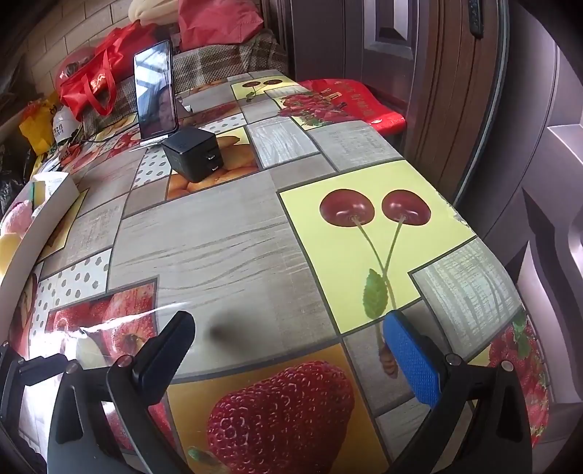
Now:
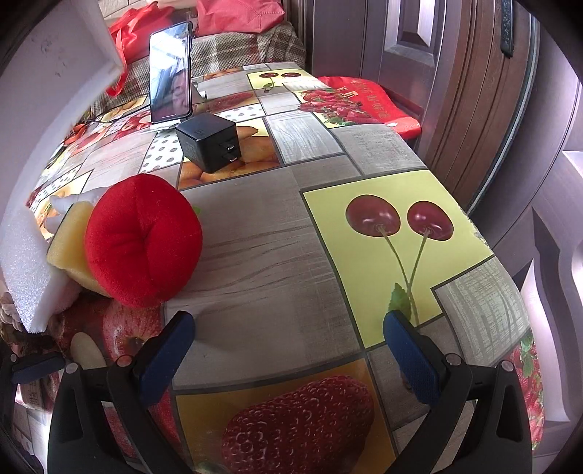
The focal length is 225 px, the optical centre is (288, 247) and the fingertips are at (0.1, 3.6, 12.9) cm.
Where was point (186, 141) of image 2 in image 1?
[172, 155]
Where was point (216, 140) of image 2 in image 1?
[197, 152]
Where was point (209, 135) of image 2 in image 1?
[190, 148]
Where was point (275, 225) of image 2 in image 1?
[253, 224]
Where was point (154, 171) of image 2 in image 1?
[145, 185]
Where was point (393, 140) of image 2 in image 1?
[368, 135]
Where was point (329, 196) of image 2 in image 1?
[304, 194]
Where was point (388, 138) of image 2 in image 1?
[364, 134]
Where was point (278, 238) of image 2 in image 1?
[256, 235]
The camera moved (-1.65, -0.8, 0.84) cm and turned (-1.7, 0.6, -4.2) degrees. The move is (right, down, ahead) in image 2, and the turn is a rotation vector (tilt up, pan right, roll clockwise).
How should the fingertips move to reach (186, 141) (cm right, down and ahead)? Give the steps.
Match in image 1: (172, 155)
Lens distortion: too large to triangulate
Estimated depth ≈ 17.7 cm
Right of the camera ≈ -9.5 cm
Down from the camera ≈ -9.9 cm
Offset = (right, down, depth) - fingertips = (-9.5, -9.9, 17.7) - (0.1, 3.6, 12.9) = (-9.6, -13.5, 4.8) cm
If I closed now, would that point be between the fingertips? no
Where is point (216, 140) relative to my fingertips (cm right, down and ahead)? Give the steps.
Match in image 1: (197, 152)
Lens distortion: too large to triangulate
Estimated depth ≈ 16.8 cm
Right of the camera ≈ -6.1 cm
Down from the camera ≈ -9.0 cm
Offset = (right, down, depth) - fingertips = (-6.1, -9.0, 16.8) - (0.1, 3.6, 12.9) = (-6.2, -12.6, 3.9) cm
If I closed now, would that point be between the fingertips? no
